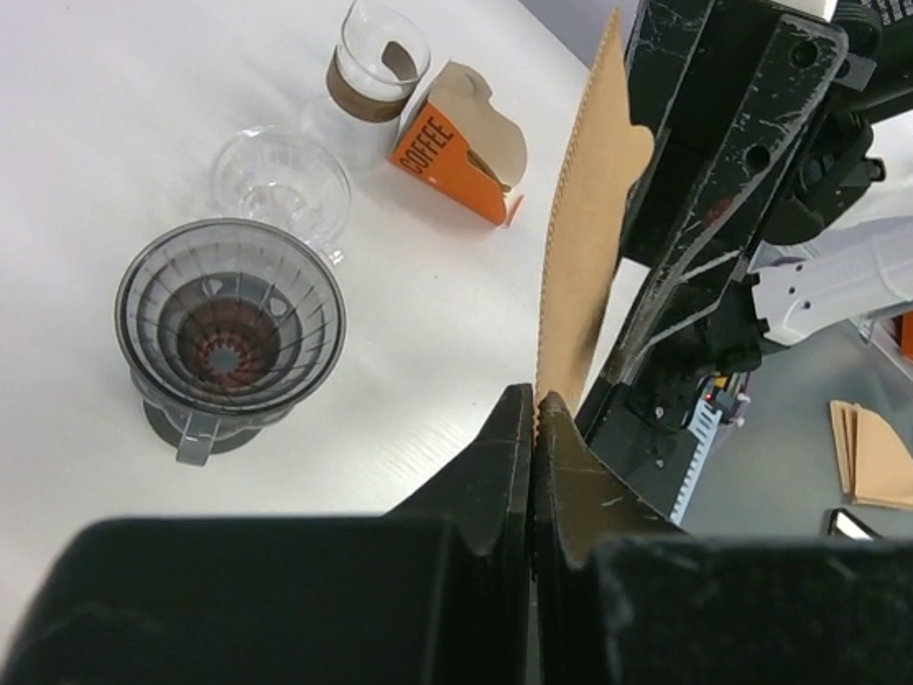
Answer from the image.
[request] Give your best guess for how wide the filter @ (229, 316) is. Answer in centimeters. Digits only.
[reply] 10
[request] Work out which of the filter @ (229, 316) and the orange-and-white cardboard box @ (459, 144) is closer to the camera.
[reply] filter
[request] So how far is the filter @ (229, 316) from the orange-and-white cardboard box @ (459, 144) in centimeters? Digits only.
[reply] 26
